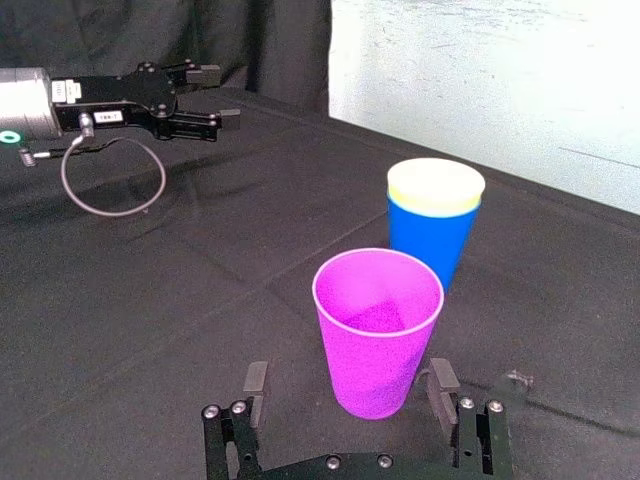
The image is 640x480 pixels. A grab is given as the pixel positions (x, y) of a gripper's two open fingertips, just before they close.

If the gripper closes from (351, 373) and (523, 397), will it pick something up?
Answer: No

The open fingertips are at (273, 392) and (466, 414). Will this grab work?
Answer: No

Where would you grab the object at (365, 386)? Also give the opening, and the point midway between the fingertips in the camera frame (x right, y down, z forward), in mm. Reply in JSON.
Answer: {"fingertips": [[295, 320], [456, 337]], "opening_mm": 85, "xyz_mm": [26, 43, 208]}

